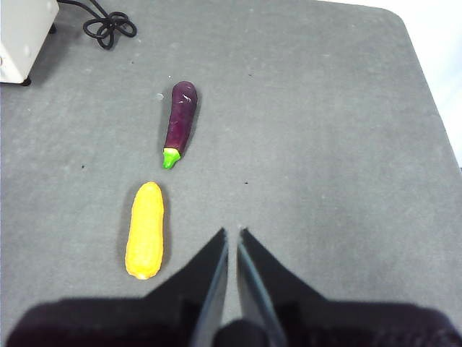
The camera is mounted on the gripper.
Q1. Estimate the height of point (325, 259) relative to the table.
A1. Its height is 0.000 meters.

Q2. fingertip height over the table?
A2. The tips are 0.310 meters up.

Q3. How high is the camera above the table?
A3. The camera is at 0.437 meters.

